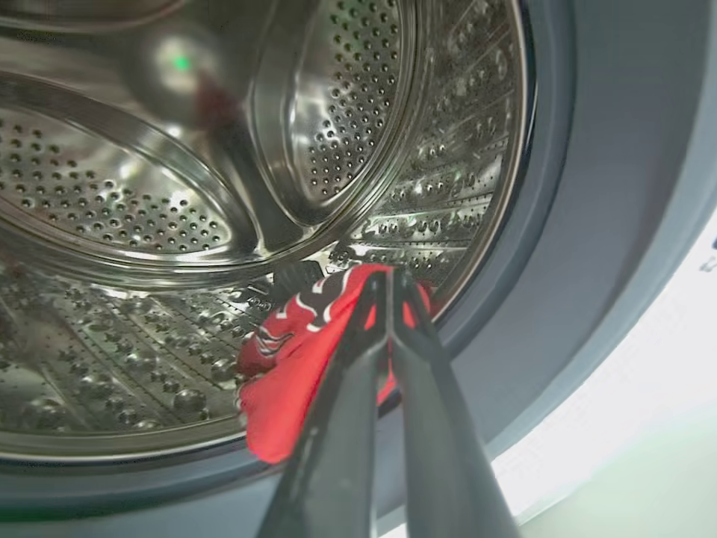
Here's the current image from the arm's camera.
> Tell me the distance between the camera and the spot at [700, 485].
46.1 cm from the camera.
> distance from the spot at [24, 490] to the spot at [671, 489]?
Approximately 68.7 cm.
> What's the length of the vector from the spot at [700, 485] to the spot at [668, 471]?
roughly 4.2 cm
